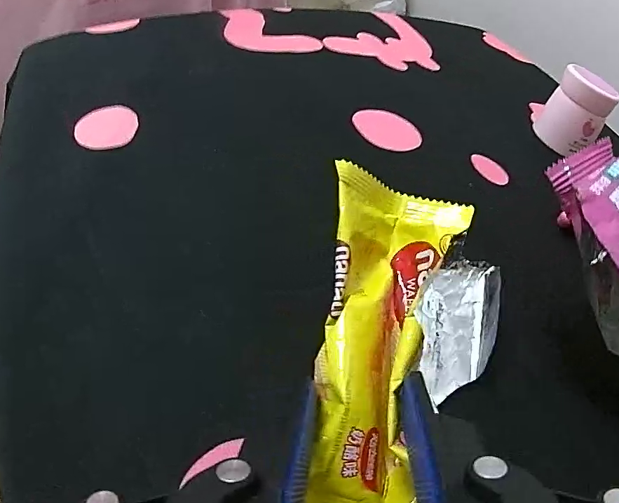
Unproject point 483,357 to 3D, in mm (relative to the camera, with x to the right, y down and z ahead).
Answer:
(60, 36, 138)

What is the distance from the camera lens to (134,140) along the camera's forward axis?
21.5 centimetres

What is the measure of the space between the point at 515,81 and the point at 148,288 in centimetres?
39.6

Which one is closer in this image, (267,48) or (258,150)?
(258,150)

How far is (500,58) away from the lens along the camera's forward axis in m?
0.42

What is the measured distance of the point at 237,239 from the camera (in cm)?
18.0

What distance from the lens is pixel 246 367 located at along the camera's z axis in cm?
14.3

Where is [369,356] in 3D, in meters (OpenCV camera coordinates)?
(0.017, 0.031, 0.124)

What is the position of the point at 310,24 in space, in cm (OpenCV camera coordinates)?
(-0.4, -20.9, 35.9)

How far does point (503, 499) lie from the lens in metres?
0.06

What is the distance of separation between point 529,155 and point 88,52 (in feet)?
1.12

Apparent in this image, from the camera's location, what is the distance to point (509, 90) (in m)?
0.36

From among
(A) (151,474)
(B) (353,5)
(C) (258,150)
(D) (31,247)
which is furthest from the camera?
(B) (353,5)

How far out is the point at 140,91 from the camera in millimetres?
247

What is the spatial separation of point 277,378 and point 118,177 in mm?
126

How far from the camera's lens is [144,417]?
0.13 metres

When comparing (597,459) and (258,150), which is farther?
(258,150)

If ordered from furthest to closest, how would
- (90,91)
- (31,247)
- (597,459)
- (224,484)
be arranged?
(90,91)
(31,247)
(597,459)
(224,484)

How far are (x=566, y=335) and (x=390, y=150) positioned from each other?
0.461 ft

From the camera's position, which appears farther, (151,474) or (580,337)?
(580,337)

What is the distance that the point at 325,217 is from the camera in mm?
197

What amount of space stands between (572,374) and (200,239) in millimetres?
174

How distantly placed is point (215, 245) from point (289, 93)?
13.7 centimetres
